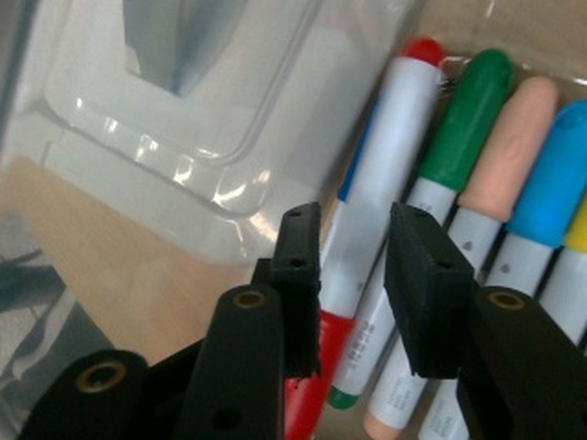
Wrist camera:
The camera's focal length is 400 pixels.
Q: Let me know the depth of the green cap located at column 485, row 87. Round it. Write numbers in words.
A: Thirteen centimetres
Q: 3 centimetres of clearance, enough for the green cap located at column 485, row 87?
A: Yes
Q: Could you tell me how long the green cap located at column 485, row 87 is in the real world? Round it. Write numbers in words.
A: Five centimetres
